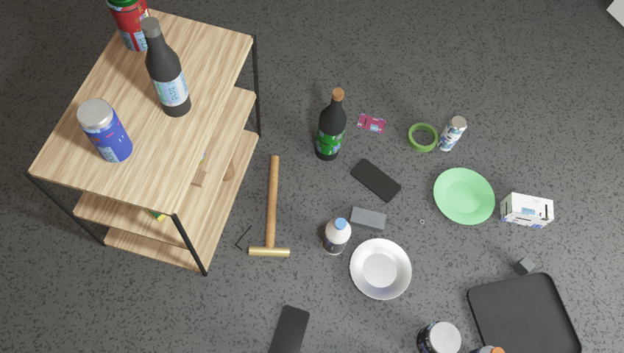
(1) Let me know the depth of point (529, 59). Answer in m.
Solution: 1.67 m
(2) Let me know the depth of the hammer near (271, 218). Answer in m.
Solution: 1.30 m
(3) Let me know the depth of point (60, 18). Answer in m.
Solution: 1.60 m
(4) Let me know the depth of point (217, 182). Answer in m.
Solution: 1.12 m
